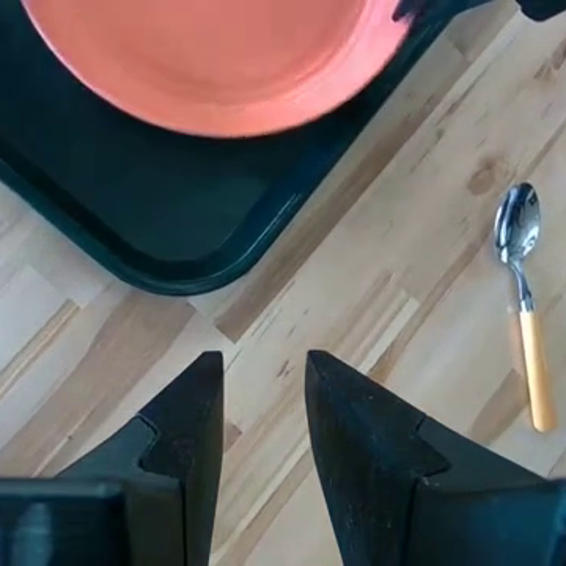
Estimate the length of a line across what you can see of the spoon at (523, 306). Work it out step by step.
True span ≈ 18.3 cm
Endpoints: (514, 186), (532, 422)
Span in the image = sqrt((532 - 514)^2 + (422 - 186)^2) = 237 px
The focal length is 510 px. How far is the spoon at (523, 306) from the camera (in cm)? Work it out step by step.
Depth = focal length * true span / span in the image = 510 * 18.3 / 237 = 39.4 cm
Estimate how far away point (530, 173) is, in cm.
39.8
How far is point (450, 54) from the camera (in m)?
0.381
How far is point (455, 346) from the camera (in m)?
0.381
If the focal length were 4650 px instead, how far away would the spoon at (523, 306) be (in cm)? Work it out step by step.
Depth = focal length * true span / span in the image = 4650 * 18.3 / 237 = 359.1 cm
